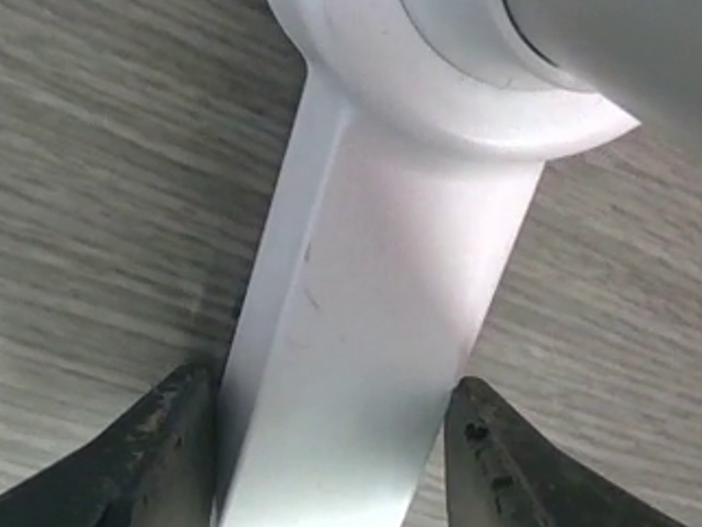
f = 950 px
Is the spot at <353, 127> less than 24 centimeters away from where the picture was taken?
yes
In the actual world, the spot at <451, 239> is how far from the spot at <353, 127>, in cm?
That's roughly 2.2 centimeters.
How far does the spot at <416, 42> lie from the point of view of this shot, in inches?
Its depth is about 4.3 inches.
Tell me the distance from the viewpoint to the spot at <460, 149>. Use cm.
11.7 centimeters or so.
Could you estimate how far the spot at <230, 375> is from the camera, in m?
It's about 0.142 meters away.
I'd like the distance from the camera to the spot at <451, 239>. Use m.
I'd say 0.129 meters.
